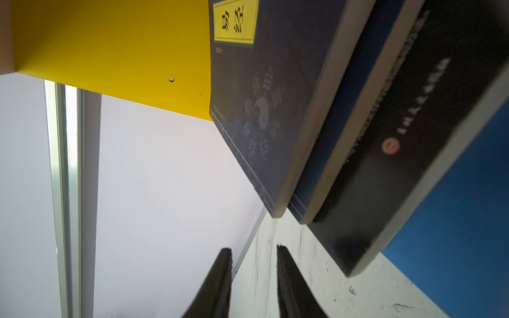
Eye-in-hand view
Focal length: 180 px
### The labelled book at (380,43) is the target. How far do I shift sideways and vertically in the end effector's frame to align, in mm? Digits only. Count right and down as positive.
[52, -92]

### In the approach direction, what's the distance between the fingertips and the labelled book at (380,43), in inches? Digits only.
0.7

